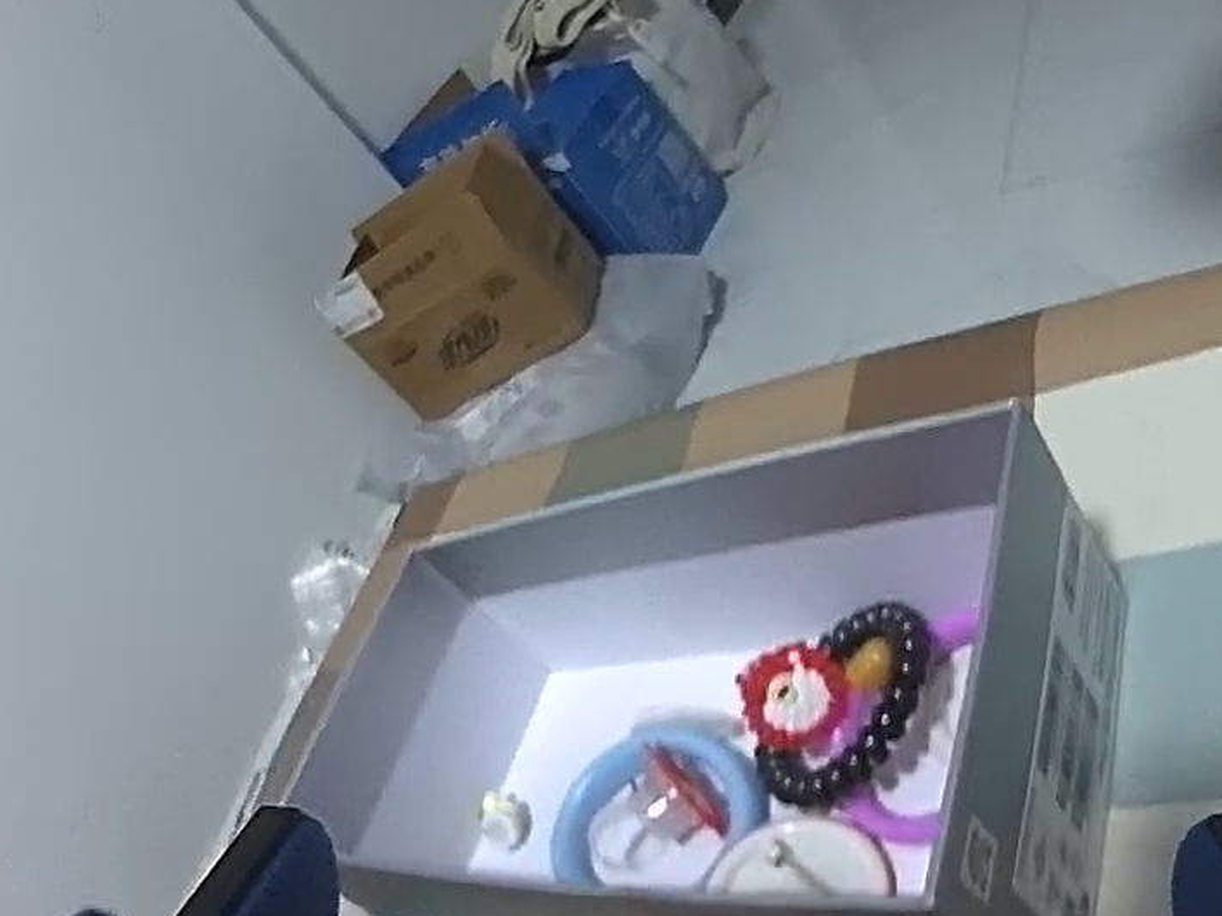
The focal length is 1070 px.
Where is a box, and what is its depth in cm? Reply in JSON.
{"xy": [467, 273], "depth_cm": 113.2}
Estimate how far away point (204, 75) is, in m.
1.114
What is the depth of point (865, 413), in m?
0.321
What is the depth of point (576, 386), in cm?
114.2
